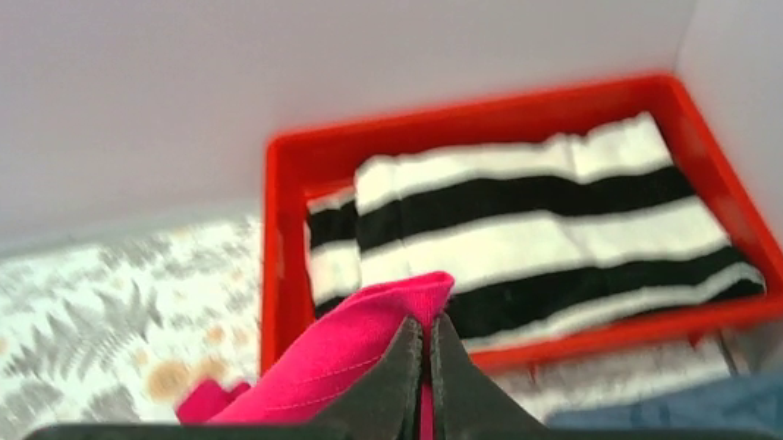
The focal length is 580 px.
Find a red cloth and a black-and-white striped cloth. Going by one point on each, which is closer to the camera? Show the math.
Red cloth: pixel (346, 342), depth ≈ 15.4 cm
Black-and-white striped cloth: pixel (565, 235), depth ≈ 53.9 cm
Compare the depths: 15.4 < 53.9
Answer: red cloth
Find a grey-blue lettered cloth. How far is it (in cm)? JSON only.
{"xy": [770, 404], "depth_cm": 46.4}
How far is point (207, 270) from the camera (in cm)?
60.6
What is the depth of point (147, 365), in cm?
54.7
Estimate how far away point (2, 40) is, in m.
0.48
